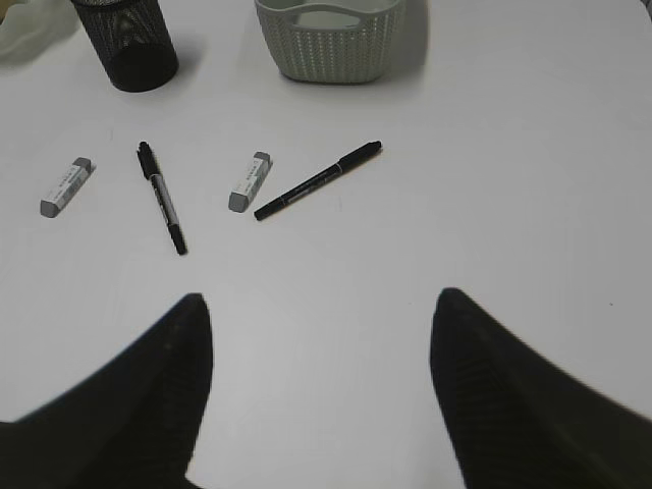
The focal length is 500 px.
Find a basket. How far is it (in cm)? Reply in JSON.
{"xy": [322, 43], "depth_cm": 47.7}
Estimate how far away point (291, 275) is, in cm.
39.8
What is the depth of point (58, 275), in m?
0.411
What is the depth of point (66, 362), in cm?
36.7
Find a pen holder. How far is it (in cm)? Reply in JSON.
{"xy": [125, 30], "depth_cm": 49.5}
